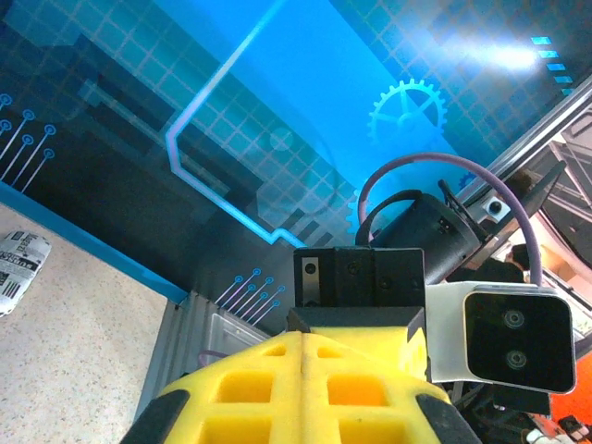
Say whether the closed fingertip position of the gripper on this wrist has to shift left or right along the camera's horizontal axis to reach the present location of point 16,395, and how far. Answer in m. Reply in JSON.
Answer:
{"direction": "left", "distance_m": 0.321}

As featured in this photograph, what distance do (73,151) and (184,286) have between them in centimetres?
33.9

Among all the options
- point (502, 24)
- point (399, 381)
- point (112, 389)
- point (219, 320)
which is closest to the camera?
point (399, 381)

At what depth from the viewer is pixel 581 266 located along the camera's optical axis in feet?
15.121

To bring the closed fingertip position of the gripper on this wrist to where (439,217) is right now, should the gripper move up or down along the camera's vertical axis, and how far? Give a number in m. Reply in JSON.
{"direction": "up", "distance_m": 0.037}

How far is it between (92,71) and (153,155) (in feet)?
0.521

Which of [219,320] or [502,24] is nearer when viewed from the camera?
[502,24]

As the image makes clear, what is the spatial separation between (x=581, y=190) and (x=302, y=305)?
5.318 meters

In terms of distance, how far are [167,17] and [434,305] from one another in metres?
0.581

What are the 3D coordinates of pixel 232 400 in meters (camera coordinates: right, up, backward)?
(-0.013, -0.036, -0.071)

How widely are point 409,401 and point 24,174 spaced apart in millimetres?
769

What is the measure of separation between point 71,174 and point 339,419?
725 mm

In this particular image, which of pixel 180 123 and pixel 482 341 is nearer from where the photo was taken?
pixel 482 341

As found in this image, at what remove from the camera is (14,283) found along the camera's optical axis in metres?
0.461

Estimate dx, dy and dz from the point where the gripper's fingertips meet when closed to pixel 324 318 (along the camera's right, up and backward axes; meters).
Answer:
(0.010, -0.004, -0.047)

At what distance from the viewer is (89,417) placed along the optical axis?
0.446m

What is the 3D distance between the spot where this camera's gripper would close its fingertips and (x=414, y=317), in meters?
0.062

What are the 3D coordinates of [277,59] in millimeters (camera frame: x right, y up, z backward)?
(-30, 271, -600)

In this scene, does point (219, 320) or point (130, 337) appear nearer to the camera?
point (130, 337)

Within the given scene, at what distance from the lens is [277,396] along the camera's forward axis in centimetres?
6.3

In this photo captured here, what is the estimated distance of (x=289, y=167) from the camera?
69.0 cm

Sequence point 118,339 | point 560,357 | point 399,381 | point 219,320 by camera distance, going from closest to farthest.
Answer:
point 399,381 < point 560,357 < point 118,339 < point 219,320

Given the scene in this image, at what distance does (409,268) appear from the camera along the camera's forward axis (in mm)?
175

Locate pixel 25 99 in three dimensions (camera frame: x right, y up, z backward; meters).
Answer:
(-0.441, 0.199, -0.580)

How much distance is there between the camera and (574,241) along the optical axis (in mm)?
4609

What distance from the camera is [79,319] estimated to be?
1.752 ft

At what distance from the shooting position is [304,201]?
2.382 feet
